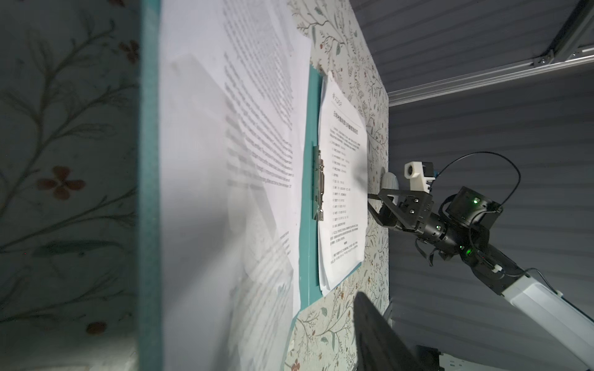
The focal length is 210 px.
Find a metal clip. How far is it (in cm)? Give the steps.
Pixel: (318, 163)
Endpoints: (318, 149), (318, 220)
Size in the image = 220 − 149 = 71 px
Physical size ≈ 9.2 cm
Depth = focal length × physical size ÷ size in the image = 210 × 9.2 ÷ 71 = 27.2 cm
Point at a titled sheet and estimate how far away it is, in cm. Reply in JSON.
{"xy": [343, 134], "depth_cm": 37.3}
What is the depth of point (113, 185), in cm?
11.0
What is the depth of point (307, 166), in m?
0.270
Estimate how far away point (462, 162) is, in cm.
71.0
